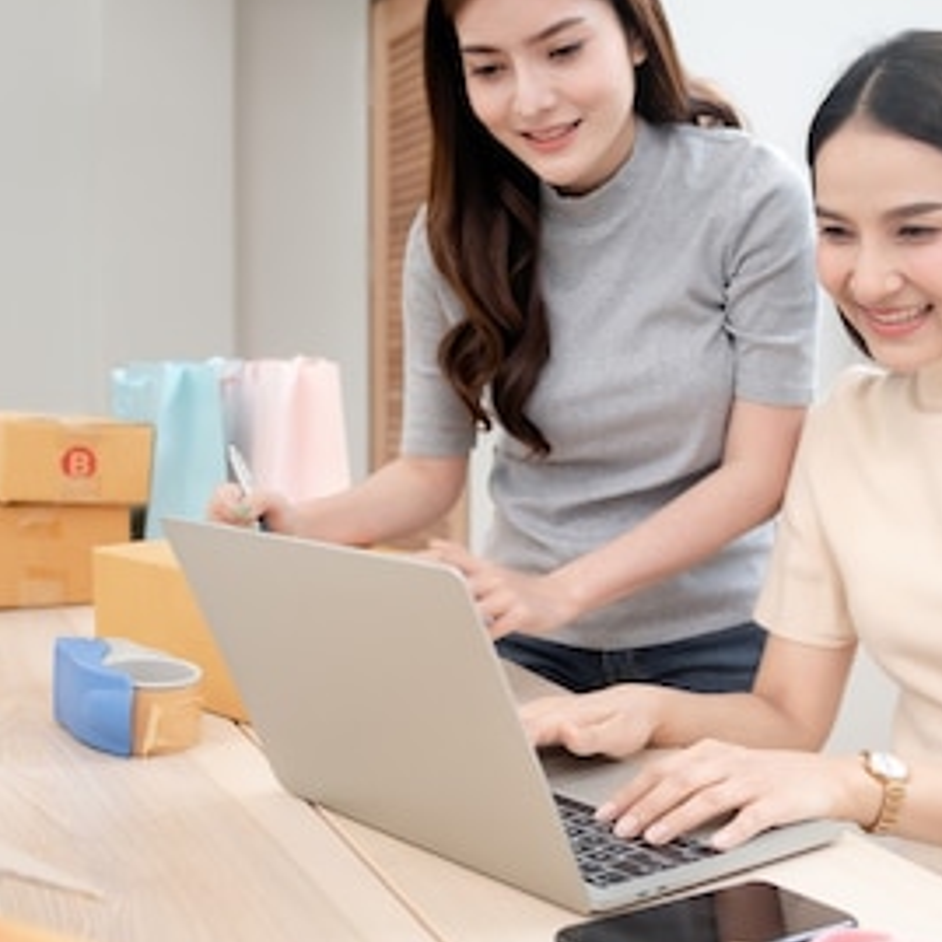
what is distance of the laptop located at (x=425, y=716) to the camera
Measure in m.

~1.31 metres

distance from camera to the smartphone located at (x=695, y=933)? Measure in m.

~1.21 metres

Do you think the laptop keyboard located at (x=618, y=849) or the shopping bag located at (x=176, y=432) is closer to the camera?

the laptop keyboard

